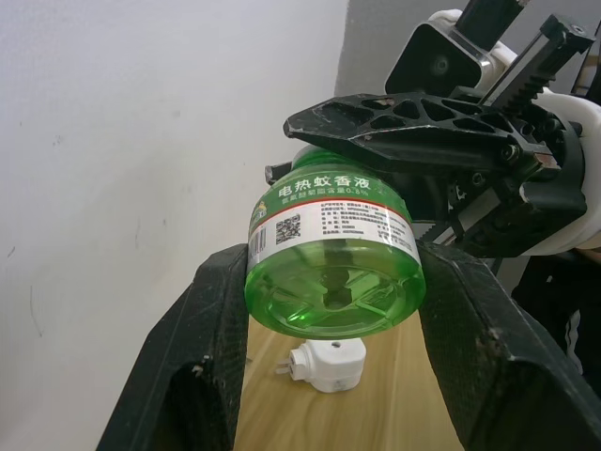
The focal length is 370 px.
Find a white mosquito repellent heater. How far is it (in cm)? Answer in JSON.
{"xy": [326, 365], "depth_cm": 35.0}
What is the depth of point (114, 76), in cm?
20.6
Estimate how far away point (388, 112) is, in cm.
9.7
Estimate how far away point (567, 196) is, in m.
0.11
